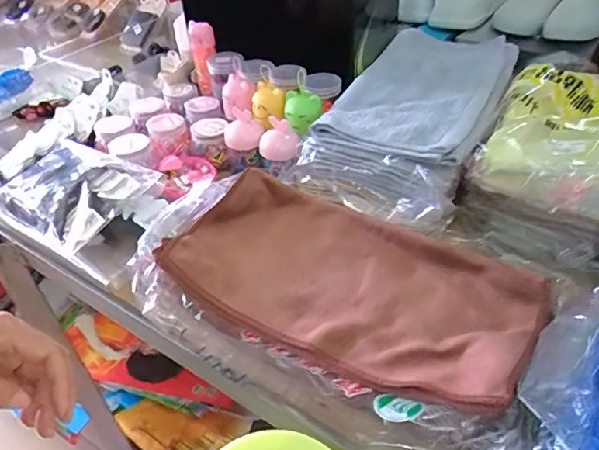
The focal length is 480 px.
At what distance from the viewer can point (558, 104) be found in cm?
53.0

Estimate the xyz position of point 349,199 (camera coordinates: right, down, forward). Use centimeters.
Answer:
(5.9, -3.0, 56.7)

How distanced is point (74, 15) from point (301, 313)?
106.2 centimetres

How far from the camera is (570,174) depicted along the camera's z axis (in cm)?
45.4

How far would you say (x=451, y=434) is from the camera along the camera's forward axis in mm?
335

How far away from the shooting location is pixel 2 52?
1136 mm

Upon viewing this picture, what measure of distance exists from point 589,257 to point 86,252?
55.6cm

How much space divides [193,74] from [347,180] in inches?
14.55

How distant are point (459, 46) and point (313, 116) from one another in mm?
281

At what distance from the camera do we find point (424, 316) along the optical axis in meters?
0.434

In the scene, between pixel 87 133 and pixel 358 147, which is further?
pixel 87 133

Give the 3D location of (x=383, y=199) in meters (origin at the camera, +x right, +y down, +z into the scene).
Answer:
(0.098, -0.029, 0.559)

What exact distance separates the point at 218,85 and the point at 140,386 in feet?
2.117

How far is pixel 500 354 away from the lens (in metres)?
0.382

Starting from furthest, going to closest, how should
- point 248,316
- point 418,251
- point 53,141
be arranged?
1. point 53,141
2. point 418,251
3. point 248,316

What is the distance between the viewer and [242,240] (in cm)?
52.6

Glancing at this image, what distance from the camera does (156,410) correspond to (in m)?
0.964

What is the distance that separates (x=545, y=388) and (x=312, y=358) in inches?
6.99

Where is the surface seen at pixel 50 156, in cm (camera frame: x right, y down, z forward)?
(-34.2, -9.4, 65.9)

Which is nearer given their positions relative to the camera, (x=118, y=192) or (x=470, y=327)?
(x=470, y=327)

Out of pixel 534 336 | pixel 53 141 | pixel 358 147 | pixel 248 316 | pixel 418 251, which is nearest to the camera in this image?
pixel 534 336

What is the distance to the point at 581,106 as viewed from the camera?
0.551m

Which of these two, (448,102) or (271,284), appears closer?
(271,284)
